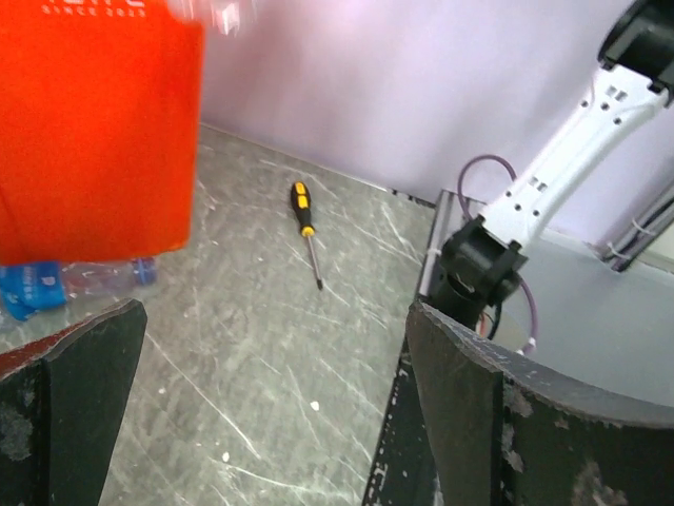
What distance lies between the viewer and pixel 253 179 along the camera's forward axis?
73.4 cm

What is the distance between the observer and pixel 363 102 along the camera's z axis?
0.770m

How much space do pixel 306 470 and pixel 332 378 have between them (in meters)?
0.105

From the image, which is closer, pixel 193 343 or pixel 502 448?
pixel 502 448

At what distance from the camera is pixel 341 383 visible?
0.509m

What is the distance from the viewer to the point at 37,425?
81 millimetres

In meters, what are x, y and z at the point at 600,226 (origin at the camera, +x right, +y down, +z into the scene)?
(0.437, -0.045, 0.799)

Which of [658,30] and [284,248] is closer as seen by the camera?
[658,30]

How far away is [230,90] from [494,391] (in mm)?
832

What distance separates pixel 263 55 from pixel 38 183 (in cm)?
46.0

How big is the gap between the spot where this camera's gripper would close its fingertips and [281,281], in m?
0.448

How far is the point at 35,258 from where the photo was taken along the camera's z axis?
0.494 m

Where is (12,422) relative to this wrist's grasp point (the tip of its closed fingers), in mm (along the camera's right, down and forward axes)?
(-36, 11, -74)

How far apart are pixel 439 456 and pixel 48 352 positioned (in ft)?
0.318

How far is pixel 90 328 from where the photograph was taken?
0.348 feet

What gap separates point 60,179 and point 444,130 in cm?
57.5

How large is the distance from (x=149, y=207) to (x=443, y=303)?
0.371m

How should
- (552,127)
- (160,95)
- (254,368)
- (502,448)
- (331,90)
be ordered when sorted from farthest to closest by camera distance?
1. (331,90)
2. (552,127)
3. (254,368)
4. (160,95)
5. (502,448)

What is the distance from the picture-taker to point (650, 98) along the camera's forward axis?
43.6 cm

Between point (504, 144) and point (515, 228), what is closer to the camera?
point (515, 228)

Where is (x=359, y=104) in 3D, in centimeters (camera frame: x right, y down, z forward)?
(3.6, -24.9, 77.4)

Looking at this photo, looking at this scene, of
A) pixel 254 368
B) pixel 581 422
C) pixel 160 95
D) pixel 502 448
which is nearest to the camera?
pixel 581 422

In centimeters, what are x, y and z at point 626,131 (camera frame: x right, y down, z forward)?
(27.2, -11.5, 45.5)

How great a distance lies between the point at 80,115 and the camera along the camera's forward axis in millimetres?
396

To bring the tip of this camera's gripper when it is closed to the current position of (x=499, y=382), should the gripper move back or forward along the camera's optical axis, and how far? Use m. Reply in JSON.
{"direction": "back", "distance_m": 0.060}

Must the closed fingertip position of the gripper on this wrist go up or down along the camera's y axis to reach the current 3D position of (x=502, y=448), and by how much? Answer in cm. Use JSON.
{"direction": "down", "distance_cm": 1.7}

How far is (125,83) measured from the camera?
0.394 meters
